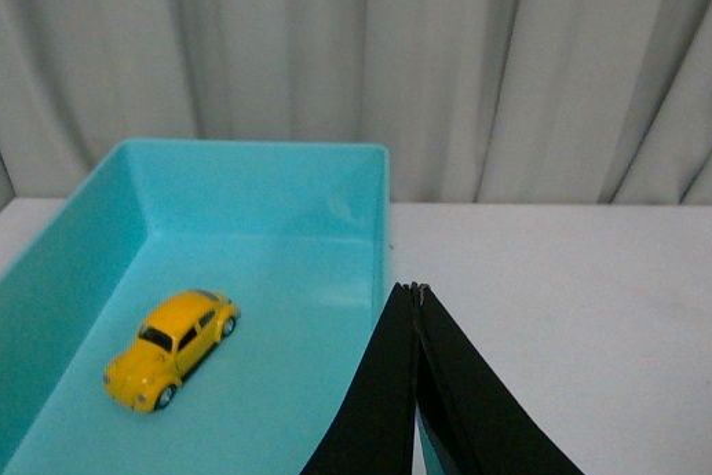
the toy measured length: 4 inches
the toy width: 2 inches
3D distance between the turquoise plastic bin at (258, 240) and the toy at (178, 335): 6 inches
